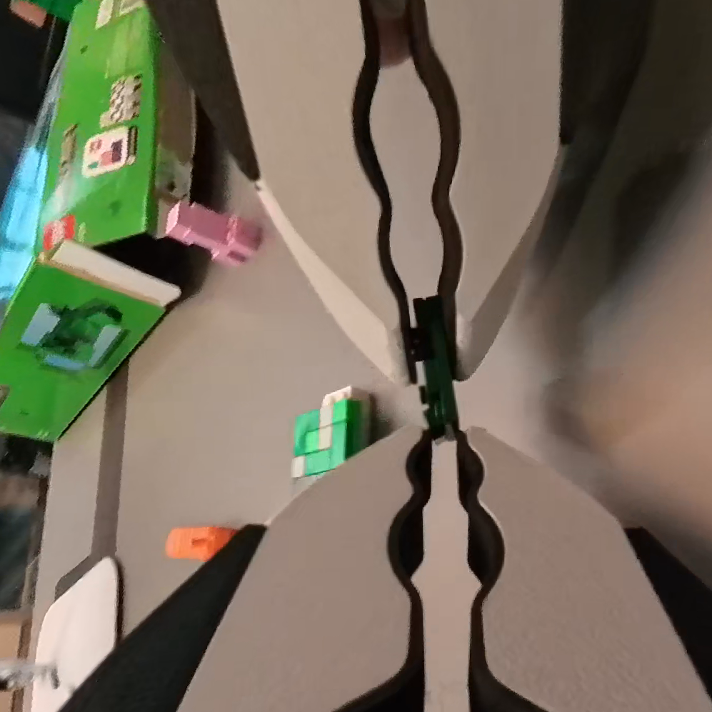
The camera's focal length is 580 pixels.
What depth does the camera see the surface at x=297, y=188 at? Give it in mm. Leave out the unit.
131
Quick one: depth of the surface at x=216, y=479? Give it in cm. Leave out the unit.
30.0
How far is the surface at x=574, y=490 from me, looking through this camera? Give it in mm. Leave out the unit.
97
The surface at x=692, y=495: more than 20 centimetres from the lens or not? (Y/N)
N
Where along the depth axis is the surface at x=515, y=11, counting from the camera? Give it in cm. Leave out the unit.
12.0
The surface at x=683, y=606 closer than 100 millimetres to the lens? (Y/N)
Y
